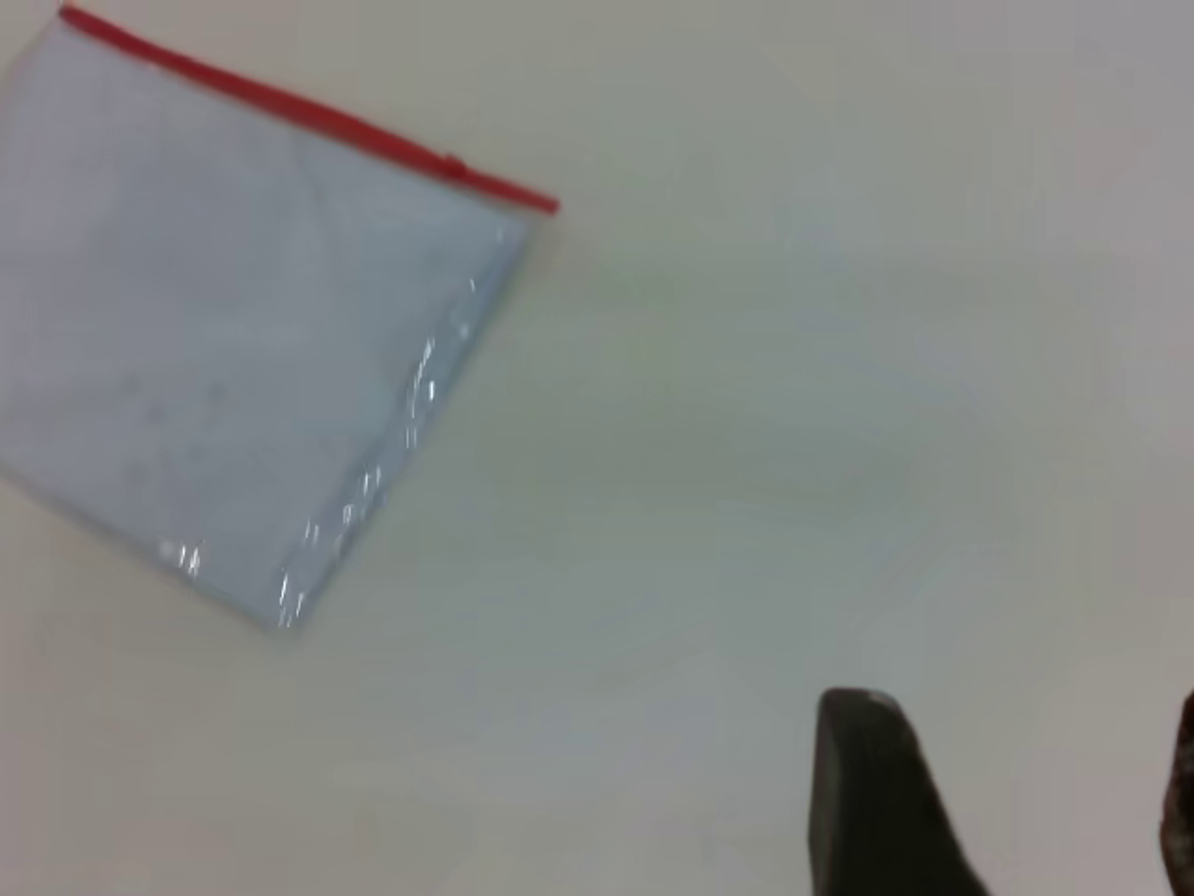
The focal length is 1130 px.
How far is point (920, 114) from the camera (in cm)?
56.0
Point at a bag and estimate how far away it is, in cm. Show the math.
Location: (245, 353)
Endpoints: (71, 510), (306, 100)
Span in the image = sqrt((306 - 71)^2 + (510 - 100)^2) = 473 px
Physical span ≈ 23.7 cm
Depth = focal length * physical span / span in the image = 1130 * 23.7 / 473 = 56.6 cm
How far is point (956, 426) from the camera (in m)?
0.497
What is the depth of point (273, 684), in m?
0.477
